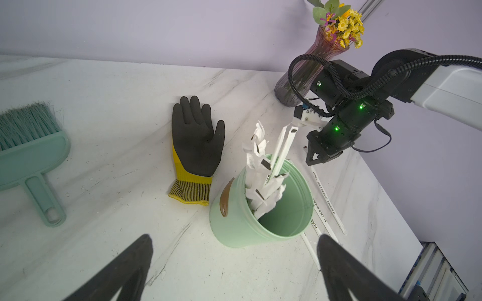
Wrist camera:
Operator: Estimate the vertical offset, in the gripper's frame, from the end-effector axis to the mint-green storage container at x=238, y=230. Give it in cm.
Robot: Shift 10.6 centimetres down.
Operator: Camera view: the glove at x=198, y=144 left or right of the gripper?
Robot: Left for the glove at x=198, y=144.
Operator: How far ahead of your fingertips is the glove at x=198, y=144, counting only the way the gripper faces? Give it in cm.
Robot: 26.5 centimetres more.
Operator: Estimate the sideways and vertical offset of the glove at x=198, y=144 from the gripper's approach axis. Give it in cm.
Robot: Move 8.3 centimetres left and 7.0 centimetres down.
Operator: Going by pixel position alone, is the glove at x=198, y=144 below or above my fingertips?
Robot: In the photo, the glove at x=198, y=144 is above the fingertips.
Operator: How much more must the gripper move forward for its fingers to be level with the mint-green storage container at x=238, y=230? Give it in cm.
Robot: The mint-green storage container at x=238, y=230: 9.4 centimetres.
